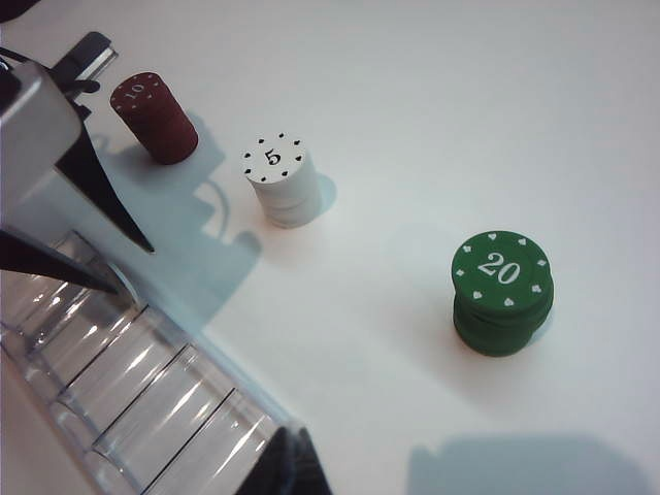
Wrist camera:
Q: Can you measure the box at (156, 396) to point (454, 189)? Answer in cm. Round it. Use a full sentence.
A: A straight line from the box at (156, 396) to point (454, 189) would be 21cm long.
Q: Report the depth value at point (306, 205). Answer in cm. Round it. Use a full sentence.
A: From the viewpoint of this photo, point (306, 205) is 28cm away.
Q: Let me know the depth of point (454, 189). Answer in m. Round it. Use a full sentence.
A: Along the camera's viewing axis, point (454, 189) is 0.29m out.
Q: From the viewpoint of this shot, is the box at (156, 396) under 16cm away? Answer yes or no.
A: No
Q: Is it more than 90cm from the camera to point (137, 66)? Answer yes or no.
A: No
